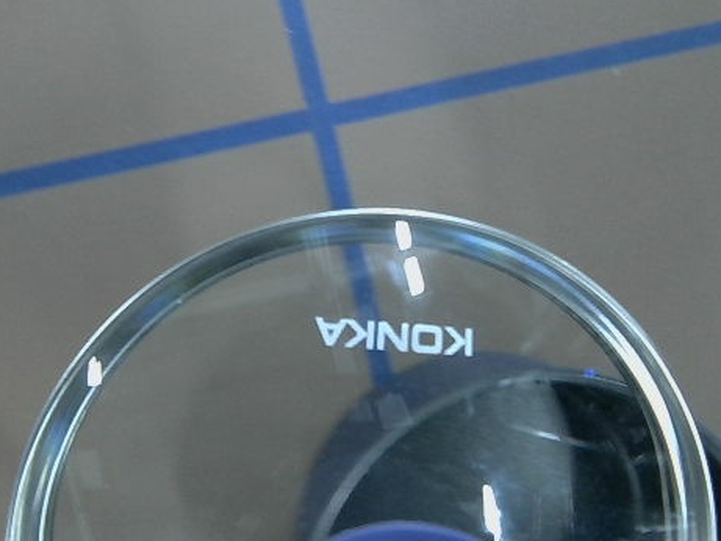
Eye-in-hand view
Along the viewing direction, how far away is point (41, 107)?
31.2 cm.
What depth would a depth sensor at the camera report for point (507, 136)?
33.6 cm.
Would point (218, 39) be more than 20 cm from the camera in this shot? Reply YES or NO.
YES.
distance camera point (13, 296)
31.4 cm.
how far away is point (276, 3) from the camera in this shot
32.1 cm.
